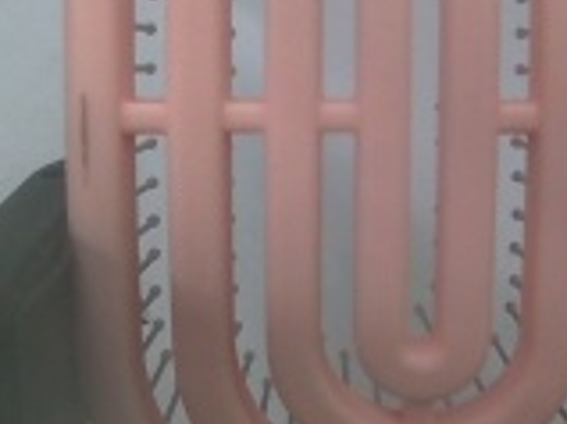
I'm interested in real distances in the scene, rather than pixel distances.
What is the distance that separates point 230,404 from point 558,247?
0.117ft

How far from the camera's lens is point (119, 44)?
0.250 ft

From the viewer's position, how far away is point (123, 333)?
0.080 meters

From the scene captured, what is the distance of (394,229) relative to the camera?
0.075 m

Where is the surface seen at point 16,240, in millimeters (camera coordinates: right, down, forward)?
(-26, 3, 77)

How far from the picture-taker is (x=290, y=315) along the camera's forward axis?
7.6 cm

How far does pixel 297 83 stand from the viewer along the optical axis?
2.84 inches

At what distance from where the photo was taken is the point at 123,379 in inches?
3.19

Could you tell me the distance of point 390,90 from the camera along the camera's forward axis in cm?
7.3

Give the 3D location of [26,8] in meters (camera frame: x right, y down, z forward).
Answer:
(-0.069, -0.056, 0.212)

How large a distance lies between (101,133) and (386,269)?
3.1 cm

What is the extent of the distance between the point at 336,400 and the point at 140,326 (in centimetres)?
2.1

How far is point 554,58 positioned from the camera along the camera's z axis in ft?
0.231

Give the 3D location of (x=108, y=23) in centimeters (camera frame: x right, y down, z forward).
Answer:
(-1.7, -1.9, 7.6)

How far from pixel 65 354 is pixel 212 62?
0.032 m

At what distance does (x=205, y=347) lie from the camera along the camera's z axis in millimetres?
78
